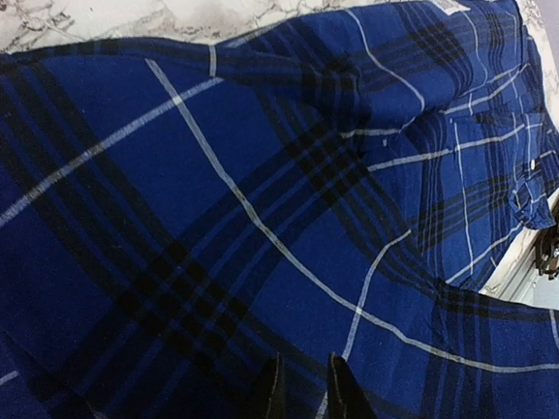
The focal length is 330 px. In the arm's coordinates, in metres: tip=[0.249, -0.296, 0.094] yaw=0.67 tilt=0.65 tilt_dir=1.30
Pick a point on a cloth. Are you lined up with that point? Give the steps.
Cloth: pixel (195, 224)
Spot straight below the gripper: (261, 330)
Error right in the picture ≈ -0.020 m
Error up in the picture ≈ 0.043 m
Picture right, in the arm's axes = (cos(yaw), sin(yaw)) = (cos(0.67), sin(0.67)) = (0.784, 0.621)
Picture up, in the arm's axes = (-sin(yaw), cos(yaw)) = (-0.621, 0.784)
Move = error right × picture right + error up × picture up = -0.020 × (0.784, 0.621) + 0.043 × (-0.621, 0.784) = (-0.042, 0.021) m
Target = tip + move = (0.249, -0.296) + (-0.042, 0.021) = (0.207, -0.275) m
Distance to move = √((-0.042)² + 0.021²) = 0.047 m
Lined up (within 0.02 m)? 0.047 ≥ 0.02, so no
